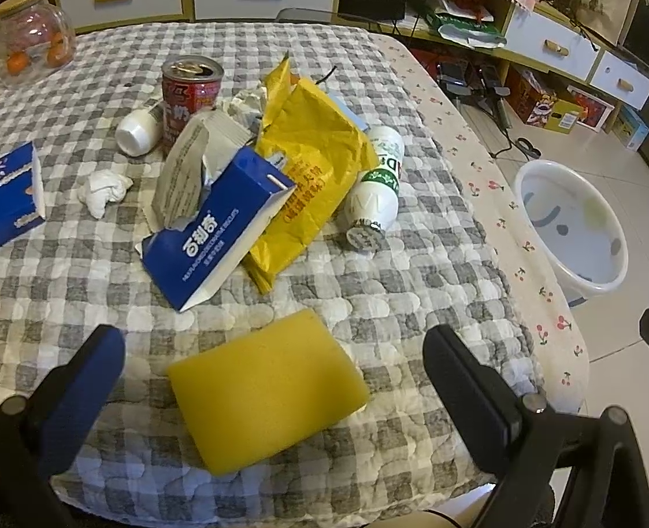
Q1. What distance separates the small blue pack @ column 13, row 195 from the camera? (Unit: millimeters) Use a full sentence.
A1. The camera depth at the small blue pack @ column 13, row 195 is 189 millimeters.

Q2. What's the distance from my viewpoint to the spot at column 190, row 33? (Unit: millimeters) Use a full sentence.
A2. In this image, the depth of the spot at column 190, row 33 is roughly 407 millimeters.

Q3. What's the distance from my viewpoint to the red can @ column 192, row 87? (Unit: millimeters) Use a full sentence.
A3. Seen from the camera, the red can @ column 192, row 87 lies at a depth of 212 millimeters.

Q4. How far away does the yellow bag @ column 316, row 159 sit from the point where this was shot? (Unit: millimeters) Use a full sentence.
A4. From where the picture was taken, the yellow bag @ column 316, row 159 is about 207 millimeters away.

Q5. How far is it from the small blue pack @ column 13, row 195 over to the bin @ column 574, row 230? (Unit: millimeters) Use a full sentence.
A5. The Euclidean distance from the small blue pack @ column 13, row 195 to the bin @ column 574, row 230 measures 633 millimeters.

